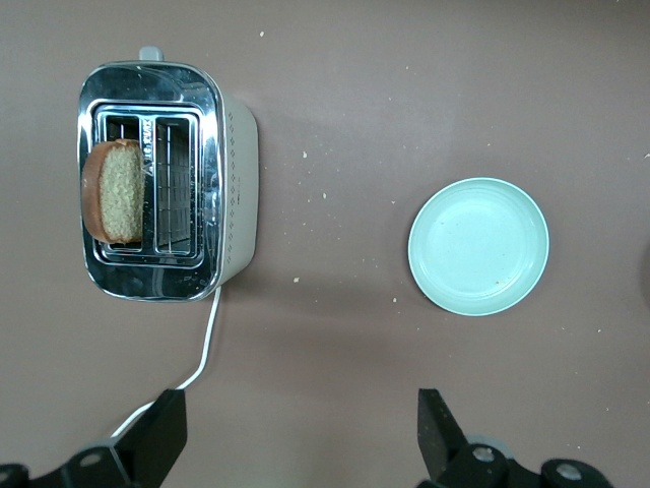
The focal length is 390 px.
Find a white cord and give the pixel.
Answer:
[208,336]

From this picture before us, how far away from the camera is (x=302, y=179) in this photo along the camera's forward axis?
57.2 centimetres

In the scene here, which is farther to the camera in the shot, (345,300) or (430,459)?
(345,300)

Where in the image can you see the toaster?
(237, 173)

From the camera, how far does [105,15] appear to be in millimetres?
552

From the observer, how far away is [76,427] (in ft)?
2.106

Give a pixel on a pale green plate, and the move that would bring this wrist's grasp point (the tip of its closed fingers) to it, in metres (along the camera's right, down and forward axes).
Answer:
(476, 246), offset (0.225, -0.065, 0.405)

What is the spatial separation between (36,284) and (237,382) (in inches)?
13.80

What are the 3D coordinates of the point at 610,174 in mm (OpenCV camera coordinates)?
(402, -105, 554)

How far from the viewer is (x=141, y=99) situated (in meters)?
0.386

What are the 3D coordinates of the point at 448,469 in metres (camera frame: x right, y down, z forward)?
(0.031, 0.057, 0.102)

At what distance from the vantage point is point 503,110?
54.9cm

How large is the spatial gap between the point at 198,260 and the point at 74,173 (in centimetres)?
32.3

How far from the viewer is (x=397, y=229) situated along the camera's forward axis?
1.892 feet

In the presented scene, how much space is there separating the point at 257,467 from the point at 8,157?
61.5cm

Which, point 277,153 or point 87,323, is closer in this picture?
point 277,153

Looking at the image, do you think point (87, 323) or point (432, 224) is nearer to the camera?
point (432, 224)

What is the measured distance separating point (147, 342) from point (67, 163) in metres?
0.296

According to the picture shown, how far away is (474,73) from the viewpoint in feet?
1.783

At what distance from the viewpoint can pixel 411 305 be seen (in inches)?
23.27
